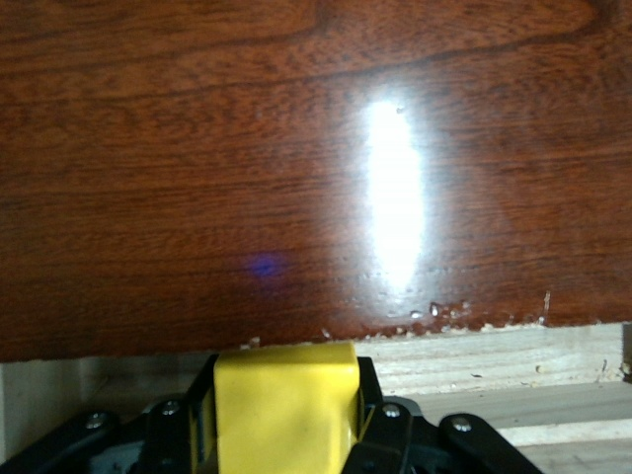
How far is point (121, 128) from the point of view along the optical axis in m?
0.11

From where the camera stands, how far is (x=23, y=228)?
0.11m

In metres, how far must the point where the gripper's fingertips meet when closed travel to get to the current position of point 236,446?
0.04

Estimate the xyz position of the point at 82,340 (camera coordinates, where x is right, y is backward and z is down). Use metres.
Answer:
(-0.067, -0.107, 0.029)

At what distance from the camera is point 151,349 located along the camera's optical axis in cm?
10.8

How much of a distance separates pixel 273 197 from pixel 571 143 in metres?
0.10

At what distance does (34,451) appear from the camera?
9.7 centimetres

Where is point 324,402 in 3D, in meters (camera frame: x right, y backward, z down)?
(0.002, -0.132, 0.057)

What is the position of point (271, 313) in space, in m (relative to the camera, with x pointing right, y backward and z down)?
(-0.014, -0.111, 0.022)

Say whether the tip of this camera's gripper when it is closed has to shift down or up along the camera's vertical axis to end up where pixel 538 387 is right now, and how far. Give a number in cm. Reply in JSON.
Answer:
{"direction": "down", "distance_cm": 2.0}

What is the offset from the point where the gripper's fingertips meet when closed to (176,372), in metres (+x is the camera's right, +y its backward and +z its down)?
(-0.062, -0.031, 0.009)

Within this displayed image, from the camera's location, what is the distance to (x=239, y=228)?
0.11 metres

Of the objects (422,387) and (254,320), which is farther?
(422,387)

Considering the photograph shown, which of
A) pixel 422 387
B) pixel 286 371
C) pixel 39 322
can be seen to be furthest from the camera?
pixel 422 387

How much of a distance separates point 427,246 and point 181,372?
14.6cm

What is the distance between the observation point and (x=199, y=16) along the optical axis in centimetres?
11.2

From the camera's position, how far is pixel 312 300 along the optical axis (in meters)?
0.11

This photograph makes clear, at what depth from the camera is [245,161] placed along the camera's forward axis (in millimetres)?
112

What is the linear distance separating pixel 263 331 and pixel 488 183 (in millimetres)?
82

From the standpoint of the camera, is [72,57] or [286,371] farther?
[286,371]

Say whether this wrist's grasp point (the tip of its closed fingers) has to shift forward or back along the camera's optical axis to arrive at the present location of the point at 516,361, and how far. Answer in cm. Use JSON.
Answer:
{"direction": "forward", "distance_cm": 4.7}

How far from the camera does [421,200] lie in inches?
4.58

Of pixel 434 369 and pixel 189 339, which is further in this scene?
pixel 434 369

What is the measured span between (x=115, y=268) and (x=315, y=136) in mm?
69

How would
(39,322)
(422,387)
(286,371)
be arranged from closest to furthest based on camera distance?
(39,322) → (286,371) → (422,387)
